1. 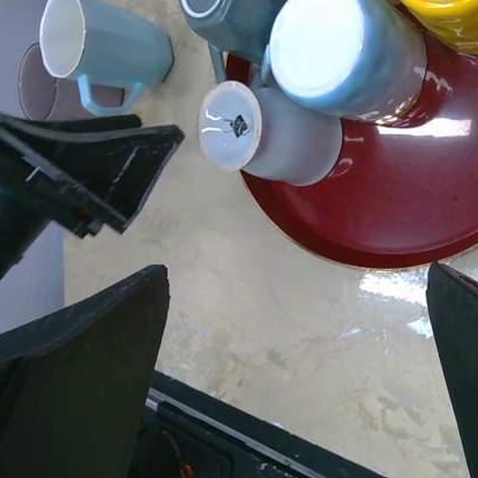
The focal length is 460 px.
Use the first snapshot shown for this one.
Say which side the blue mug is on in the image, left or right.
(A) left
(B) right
A
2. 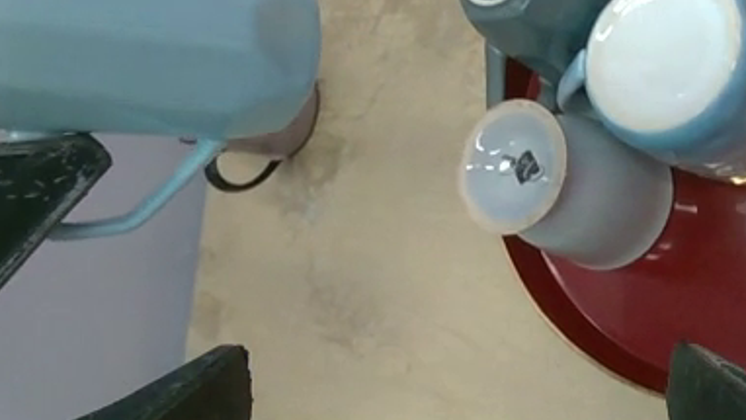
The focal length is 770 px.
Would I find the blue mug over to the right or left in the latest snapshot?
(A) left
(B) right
A
